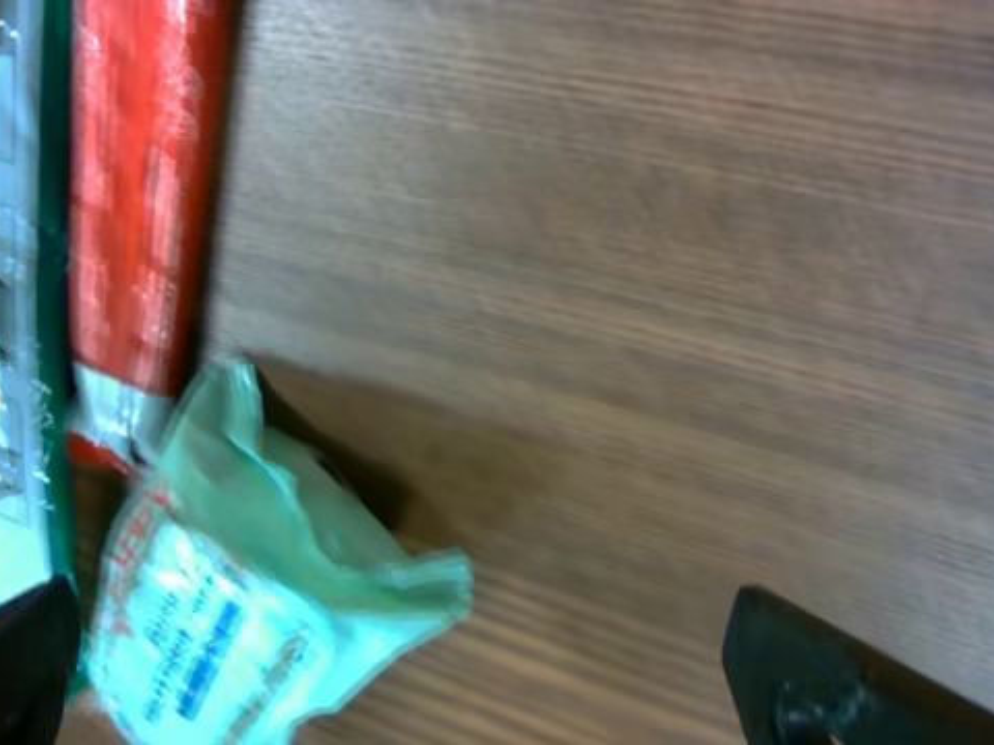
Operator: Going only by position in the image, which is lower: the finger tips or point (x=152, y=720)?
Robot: Point (x=152, y=720)
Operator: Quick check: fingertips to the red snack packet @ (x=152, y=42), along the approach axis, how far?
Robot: Approximately 69 mm
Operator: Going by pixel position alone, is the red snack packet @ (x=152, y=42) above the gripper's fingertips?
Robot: Yes
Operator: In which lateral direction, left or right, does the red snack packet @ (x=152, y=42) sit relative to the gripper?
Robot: Left
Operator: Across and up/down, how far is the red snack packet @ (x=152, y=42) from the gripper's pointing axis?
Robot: 48 mm to the left and 75 mm up
